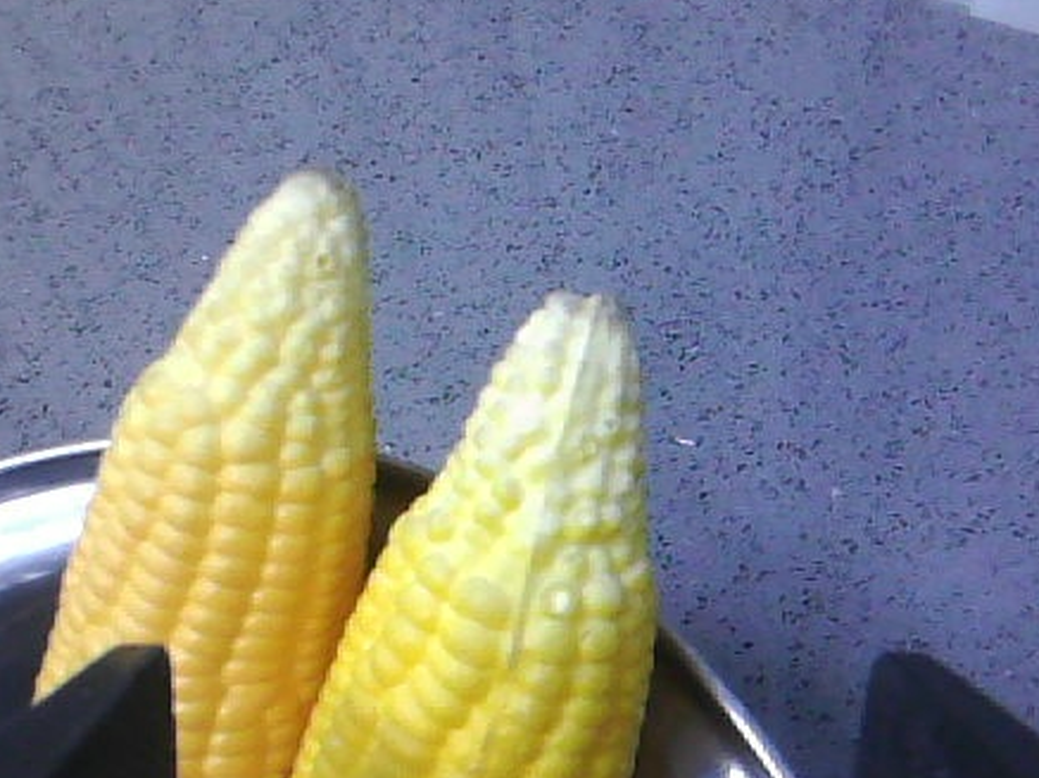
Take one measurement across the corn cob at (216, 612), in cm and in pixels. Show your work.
True size ~ 4.2 cm
Edges: (70, 564), (332, 651)
Size in pixels = sqrt((332 - 70)**2 + (651 - 564)**2) = 276 px
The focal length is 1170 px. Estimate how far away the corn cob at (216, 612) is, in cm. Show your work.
Distance = focal length * true size / size in pixels = 1170 * 4.2 / 276 = 17.8 cm
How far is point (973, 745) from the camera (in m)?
0.096
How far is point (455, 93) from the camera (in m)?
0.452
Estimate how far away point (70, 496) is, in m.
0.216
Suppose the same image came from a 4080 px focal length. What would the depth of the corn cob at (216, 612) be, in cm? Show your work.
Distance = focal length * true size / size in pixels = 4080 * 4.2 / 276 = 62.1 cm
